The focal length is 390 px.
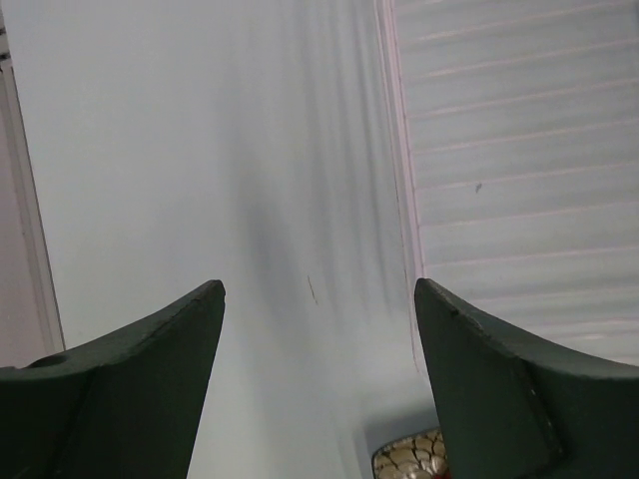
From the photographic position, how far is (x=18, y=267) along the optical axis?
1.315ft

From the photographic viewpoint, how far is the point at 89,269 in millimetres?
361

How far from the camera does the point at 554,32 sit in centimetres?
30.7

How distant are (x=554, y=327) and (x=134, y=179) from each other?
14.84 inches

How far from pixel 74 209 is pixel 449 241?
34.5 cm

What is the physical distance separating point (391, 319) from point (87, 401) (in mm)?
269

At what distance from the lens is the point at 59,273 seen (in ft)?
1.205

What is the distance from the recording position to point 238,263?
1.103 feet

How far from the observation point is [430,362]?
0.129 meters

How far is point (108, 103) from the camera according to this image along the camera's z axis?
14.64 inches

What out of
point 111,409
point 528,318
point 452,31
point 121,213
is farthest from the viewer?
point 121,213

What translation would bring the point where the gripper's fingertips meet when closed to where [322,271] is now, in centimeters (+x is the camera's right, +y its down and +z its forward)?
(0.2, 1.5, 17.4)

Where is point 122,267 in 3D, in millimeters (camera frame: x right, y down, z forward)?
(-184, 34, 355)

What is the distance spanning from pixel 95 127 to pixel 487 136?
35.6 centimetres

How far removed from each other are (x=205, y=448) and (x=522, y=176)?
1.132 ft

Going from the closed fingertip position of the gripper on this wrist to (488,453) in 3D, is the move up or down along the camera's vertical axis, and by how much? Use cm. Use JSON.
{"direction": "down", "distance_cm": 3.2}

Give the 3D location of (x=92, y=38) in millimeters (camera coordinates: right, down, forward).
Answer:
(-226, -188, 381)

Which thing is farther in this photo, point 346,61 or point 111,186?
point 111,186

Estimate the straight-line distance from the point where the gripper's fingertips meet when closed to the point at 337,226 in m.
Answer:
0.177

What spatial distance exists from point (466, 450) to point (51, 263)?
0.404 m

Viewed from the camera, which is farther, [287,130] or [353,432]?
[287,130]

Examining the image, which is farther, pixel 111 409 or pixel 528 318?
pixel 528 318

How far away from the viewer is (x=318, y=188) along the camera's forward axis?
12.96 inches

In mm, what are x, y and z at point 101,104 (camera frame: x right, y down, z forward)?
(-213, -121, 374)

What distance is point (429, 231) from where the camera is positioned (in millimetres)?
312

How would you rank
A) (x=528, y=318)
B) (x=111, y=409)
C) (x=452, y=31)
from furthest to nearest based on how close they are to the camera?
(x=452, y=31)
(x=528, y=318)
(x=111, y=409)

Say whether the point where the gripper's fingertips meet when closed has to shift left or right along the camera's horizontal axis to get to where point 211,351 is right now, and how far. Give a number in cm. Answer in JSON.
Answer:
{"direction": "left", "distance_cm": 3.6}
